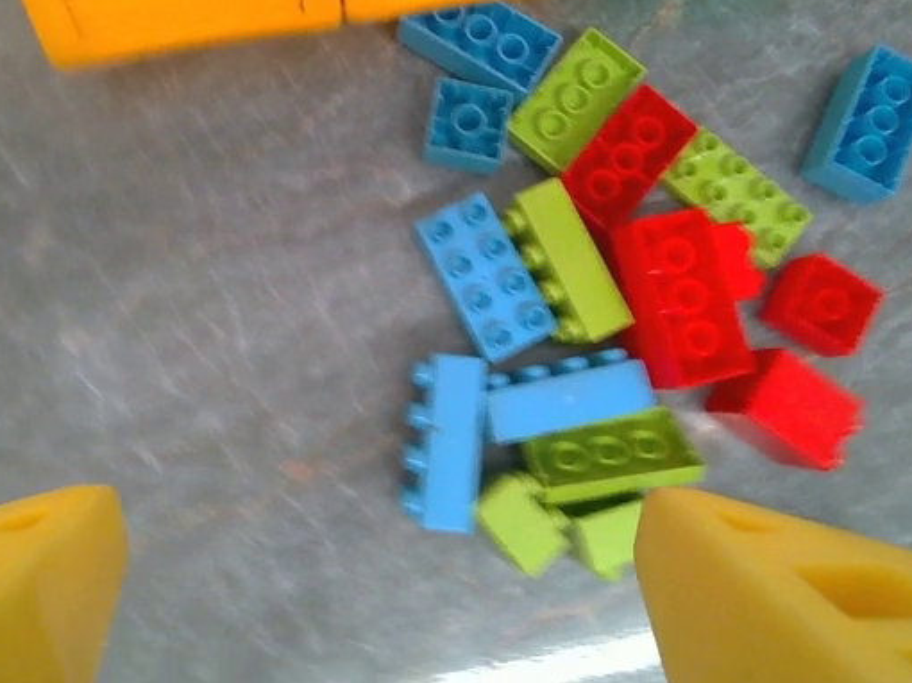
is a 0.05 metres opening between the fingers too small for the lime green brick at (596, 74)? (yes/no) no
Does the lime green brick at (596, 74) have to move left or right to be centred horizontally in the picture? left
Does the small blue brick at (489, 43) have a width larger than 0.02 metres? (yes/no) yes
